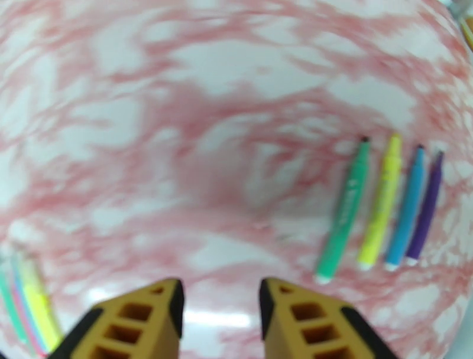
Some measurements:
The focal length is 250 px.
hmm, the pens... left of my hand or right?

right

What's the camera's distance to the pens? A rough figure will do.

17 centimetres

